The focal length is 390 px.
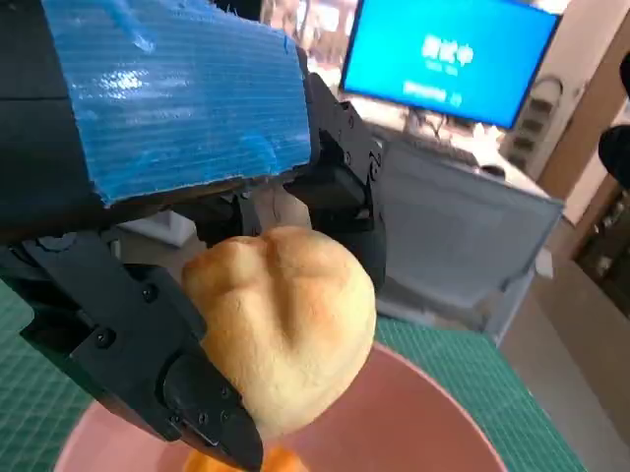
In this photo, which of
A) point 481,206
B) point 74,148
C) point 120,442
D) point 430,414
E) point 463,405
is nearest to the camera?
point 74,148

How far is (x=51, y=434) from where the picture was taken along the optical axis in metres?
0.24

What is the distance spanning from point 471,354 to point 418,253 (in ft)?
1.97

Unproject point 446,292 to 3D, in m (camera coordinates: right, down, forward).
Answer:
(0.371, 0.151, 1.079)

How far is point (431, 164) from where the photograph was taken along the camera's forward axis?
92.0 cm

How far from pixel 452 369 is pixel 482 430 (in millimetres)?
76

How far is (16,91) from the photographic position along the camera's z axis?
0.161 ft

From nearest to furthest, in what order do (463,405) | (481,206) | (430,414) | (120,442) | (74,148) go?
(74,148)
(120,442)
(430,414)
(463,405)
(481,206)

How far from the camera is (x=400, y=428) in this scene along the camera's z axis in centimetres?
24.3

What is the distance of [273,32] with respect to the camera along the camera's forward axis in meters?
0.08

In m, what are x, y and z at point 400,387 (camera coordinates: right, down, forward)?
(0.055, 0.096, 0.247)

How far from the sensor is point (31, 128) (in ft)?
0.16

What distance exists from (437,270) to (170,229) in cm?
98.3

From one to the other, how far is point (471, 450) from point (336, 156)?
193mm

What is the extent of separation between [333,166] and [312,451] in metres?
0.21

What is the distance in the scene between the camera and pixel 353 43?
0.92 meters

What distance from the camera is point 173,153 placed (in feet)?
0.21

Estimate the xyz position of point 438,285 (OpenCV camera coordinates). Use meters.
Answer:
(0.347, 0.131, 1.072)

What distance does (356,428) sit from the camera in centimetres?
25.3

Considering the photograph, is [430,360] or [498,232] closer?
[430,360]

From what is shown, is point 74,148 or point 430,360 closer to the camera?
point 74,148

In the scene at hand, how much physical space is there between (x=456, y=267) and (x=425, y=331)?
620 millimetres

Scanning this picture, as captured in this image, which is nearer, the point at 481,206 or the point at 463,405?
the point at 463,405
